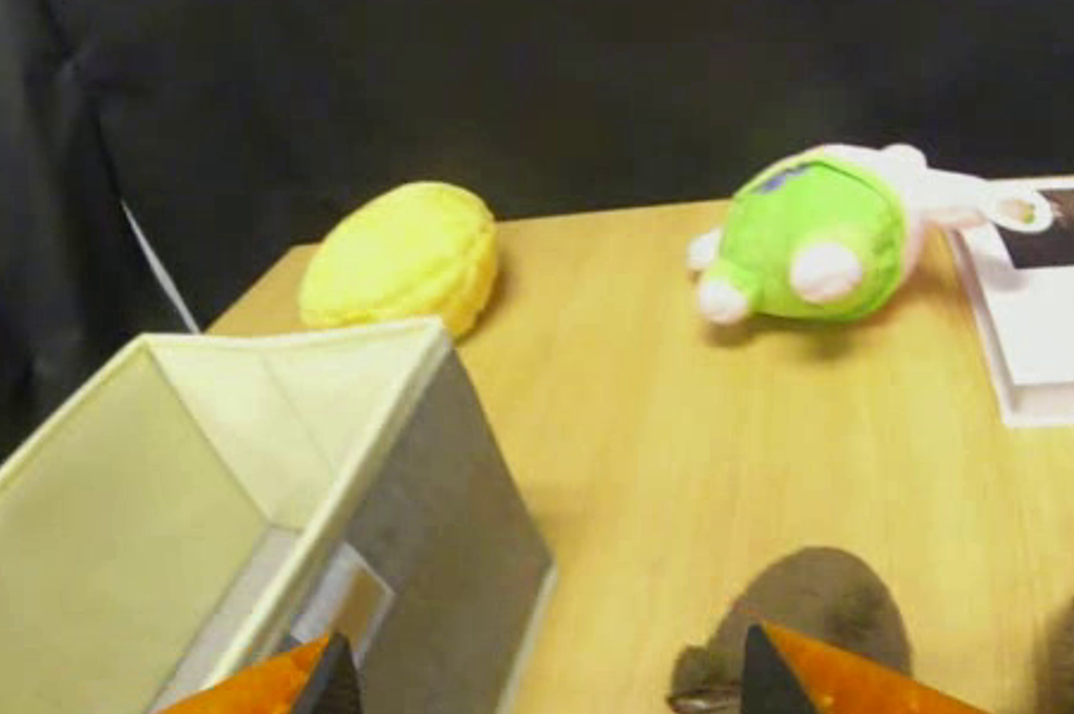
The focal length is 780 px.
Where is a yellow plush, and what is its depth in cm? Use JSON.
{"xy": [401, 260], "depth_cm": 56.1}
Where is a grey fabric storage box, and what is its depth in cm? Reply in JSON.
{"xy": [422, 553], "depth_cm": 25.8}
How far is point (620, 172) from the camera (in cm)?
79.4
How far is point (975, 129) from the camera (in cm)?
64.7
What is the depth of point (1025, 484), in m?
0.334
